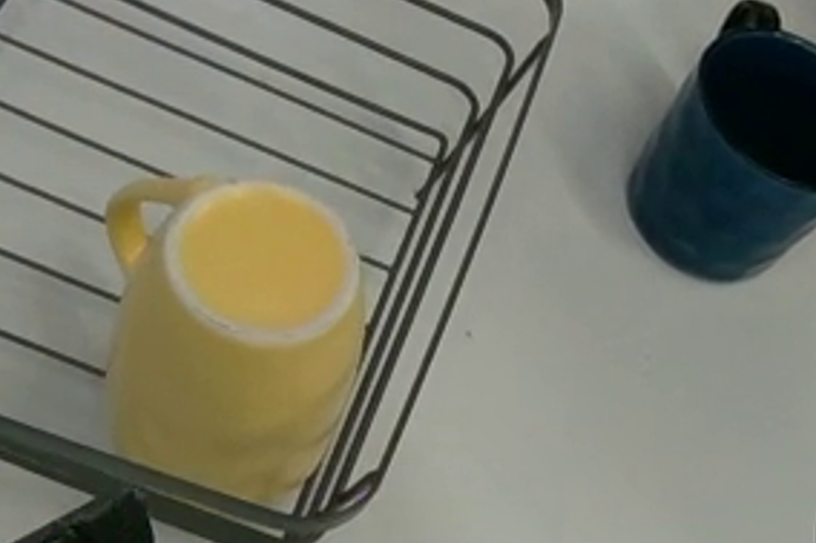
Prompt: In the camera's view, should the gripper head left or right to get from the dark blue mug at (736,211) to the pale cream-yellow mug at (237,334)?
Response: left

Prompt: If your gaze crosses the photo side to side and lands on the pale cream-yellow mug at (237,334) later than the dark blue mug at (736,211), which edge is it heading toward, left or right?
Response: left

Prompt: Suppose a cable pulls the pale cream-yellow mug at (237,334) and the dark blue mug at (736,211) toward the lens at the same speed. Does the pale cream-yellow mug at (237,334) arrive first?
Response: yes

Prompt: If the camera were focused on the dark blue mug at (736,211), would switching to the pale cream-yellow mug at (237,334) mean focusing nearer?
Response: yes

